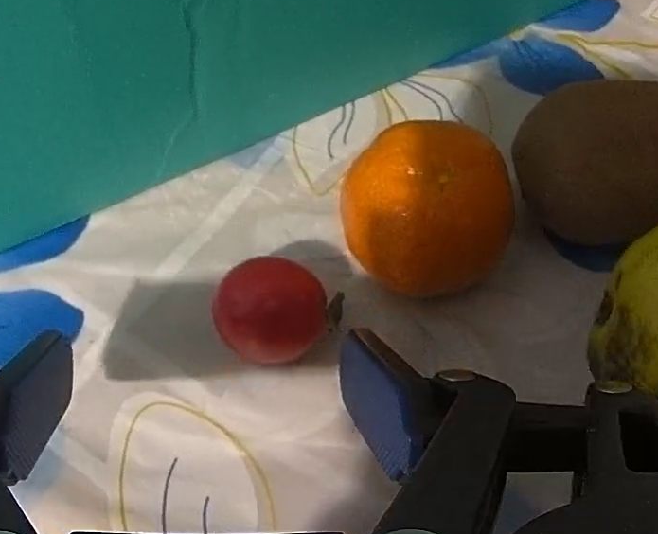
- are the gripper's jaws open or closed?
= open
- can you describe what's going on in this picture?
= a gripper with its jaws apart is reaching over a table covered with a white cloth that has blue and yellow patterns. a small round red item sits just ahead of the jaws, with an orange, a brown kiwi and part of a yellow-green fruit to the right. a big teal object fills the upper left.
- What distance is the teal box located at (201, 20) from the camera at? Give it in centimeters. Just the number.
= 17.0
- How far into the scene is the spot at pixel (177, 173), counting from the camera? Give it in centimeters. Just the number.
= 21.1
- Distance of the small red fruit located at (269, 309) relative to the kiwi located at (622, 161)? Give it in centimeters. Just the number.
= 9.7
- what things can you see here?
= a small red fruit or tomato, an orange, a brown kiwi, part of a blemished yellow-green fruit, a teal box-like object, a patterned cloth and the gripper.
